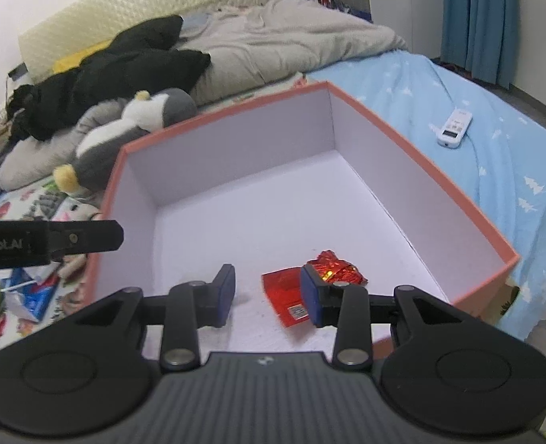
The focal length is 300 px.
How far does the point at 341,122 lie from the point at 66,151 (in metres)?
0.66

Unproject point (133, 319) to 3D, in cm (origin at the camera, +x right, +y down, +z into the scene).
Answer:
(-3.8, 2.7, 7.2)

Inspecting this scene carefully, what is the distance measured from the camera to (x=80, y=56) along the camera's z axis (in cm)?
133.5

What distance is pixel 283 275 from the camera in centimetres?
27.5

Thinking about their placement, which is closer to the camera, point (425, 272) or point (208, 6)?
point (425, 272)

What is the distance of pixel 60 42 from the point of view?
1.27 meters

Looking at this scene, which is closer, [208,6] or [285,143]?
[285,143]

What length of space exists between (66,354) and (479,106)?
27.80 inches

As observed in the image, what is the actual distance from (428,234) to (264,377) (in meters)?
0.26

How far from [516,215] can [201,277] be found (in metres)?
0.41

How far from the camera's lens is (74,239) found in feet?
0.42

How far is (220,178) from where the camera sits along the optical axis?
441mm

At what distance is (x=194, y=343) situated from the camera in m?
0.06

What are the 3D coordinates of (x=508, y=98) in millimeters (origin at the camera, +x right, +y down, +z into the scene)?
(1680, -827, 1457)

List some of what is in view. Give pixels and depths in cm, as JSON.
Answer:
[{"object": "flat red wrapper", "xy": [284, 297], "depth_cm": 26.2}, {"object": "box", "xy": [422, 177], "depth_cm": 24.1}, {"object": "white remote", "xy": [455, 128], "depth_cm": 42.5}]

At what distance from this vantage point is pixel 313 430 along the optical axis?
4.0 cm

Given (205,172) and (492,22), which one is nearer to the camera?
(205,172)

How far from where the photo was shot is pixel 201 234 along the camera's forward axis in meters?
0.39
